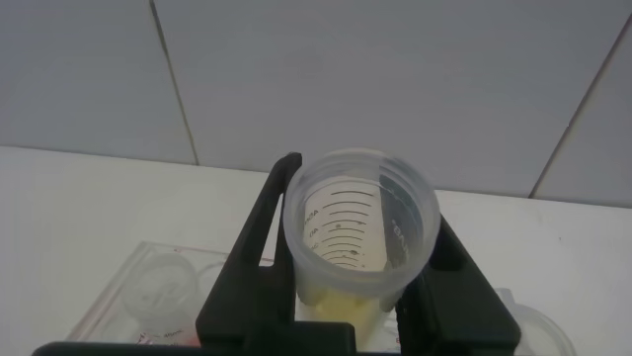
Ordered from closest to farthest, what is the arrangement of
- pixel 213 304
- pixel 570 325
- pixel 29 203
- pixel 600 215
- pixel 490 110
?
pixel 213 304 < pixel 570 325 < pixel 490 110 < pixel 600 215 < pixel 29 203

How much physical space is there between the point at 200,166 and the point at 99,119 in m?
0.135

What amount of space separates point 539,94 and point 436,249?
0.283 meters

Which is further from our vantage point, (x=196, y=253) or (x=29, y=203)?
(x=29, y=203)

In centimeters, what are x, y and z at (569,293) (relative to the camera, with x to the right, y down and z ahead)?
(21.5, 9.4, 26.7)

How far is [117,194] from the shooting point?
0.387 m

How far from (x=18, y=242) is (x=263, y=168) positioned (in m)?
0.271

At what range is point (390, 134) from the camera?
1.116 ft

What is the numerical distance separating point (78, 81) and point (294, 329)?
428 mm

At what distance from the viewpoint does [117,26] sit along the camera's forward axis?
12.44 inches

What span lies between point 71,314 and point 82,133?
244 millimetres

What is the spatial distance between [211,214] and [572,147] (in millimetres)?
378

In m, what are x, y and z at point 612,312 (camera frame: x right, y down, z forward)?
(0.238, 0.104, 0.253)

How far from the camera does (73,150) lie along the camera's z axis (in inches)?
17.13

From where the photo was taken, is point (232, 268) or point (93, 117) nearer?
point (232, 268)

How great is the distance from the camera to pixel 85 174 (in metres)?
0.413

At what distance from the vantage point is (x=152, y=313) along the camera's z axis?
134 millimetres

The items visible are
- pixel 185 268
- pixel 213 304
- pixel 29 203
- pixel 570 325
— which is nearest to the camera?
pixel 213 304

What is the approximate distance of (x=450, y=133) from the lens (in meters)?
0.327

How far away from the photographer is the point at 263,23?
0.956 feet

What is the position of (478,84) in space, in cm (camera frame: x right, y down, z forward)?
(15.1, -8.9, 29.3)

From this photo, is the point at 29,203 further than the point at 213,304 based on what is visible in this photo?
Yes

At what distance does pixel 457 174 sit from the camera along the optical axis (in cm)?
35.5
